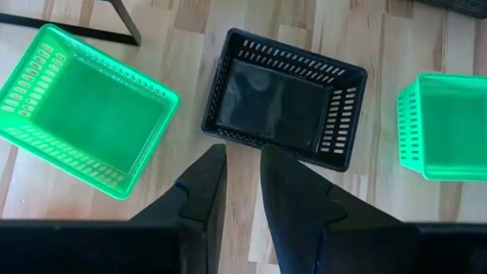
The gap between the jaw tips and the green basket at pixel (460,112) is about 40.4 cm.
The range from the camera to the black basket at pixel (285,102) is 37.3 cm.
To grasp the black basket at pixel (285,102), the jaws have to slide right.
